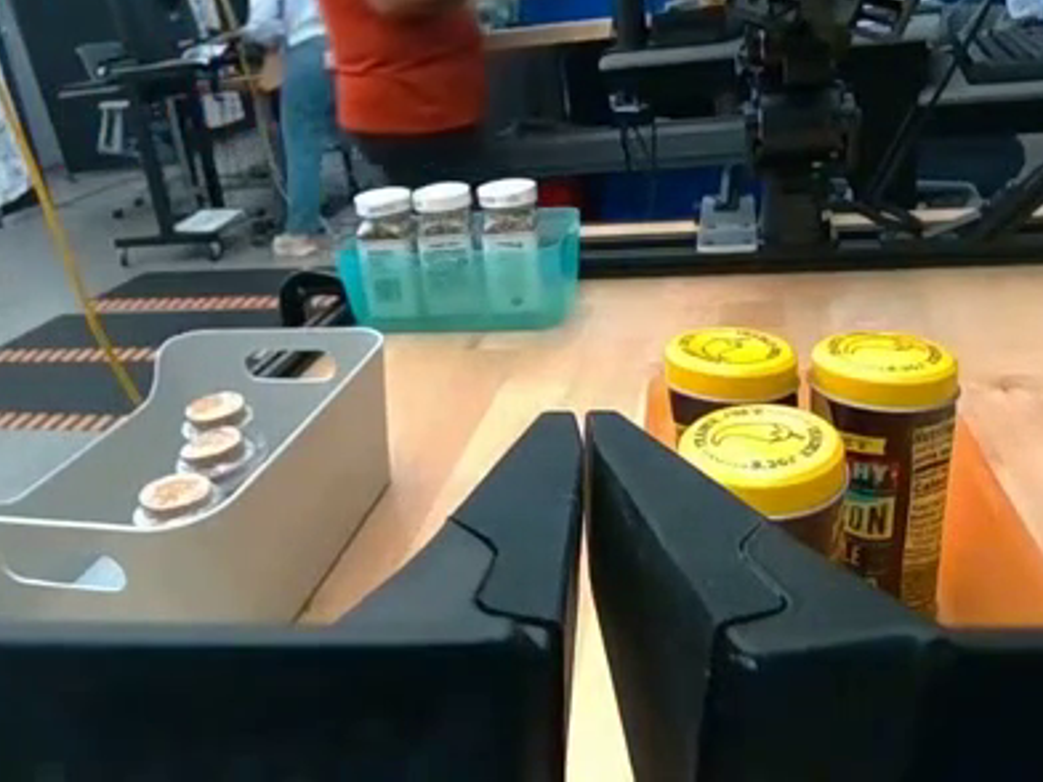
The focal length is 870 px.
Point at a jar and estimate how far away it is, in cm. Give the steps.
Pixel: (764, 448)
Endpoints: (715, 413), (841, 502)
Apparent size = sqrt((841 - 715)^2 + (502 - 413)^2) = 154 px
Real size ≈ 4.5 cm
Depth = focal length * real size / apparent size = 870 * 4.5 / 154 = 25.4 cm
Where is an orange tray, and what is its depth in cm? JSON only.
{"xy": [1001, 586], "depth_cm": 34.3}
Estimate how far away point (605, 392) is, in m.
0.552
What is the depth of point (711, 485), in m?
0.082
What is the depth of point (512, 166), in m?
2.422
